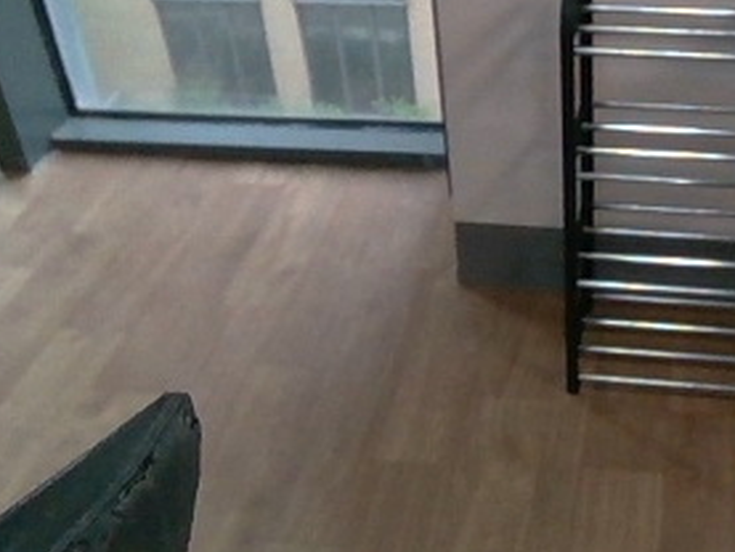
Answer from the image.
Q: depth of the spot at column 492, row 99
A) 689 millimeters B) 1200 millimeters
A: B
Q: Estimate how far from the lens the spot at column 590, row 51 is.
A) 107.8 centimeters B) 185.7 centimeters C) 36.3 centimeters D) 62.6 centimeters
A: A
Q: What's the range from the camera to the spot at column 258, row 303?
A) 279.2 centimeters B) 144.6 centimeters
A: B
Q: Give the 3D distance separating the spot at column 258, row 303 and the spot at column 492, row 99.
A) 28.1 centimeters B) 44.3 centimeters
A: B
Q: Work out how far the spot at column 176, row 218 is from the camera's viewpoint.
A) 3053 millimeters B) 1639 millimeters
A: B
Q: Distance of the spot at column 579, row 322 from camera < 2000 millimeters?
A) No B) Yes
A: B
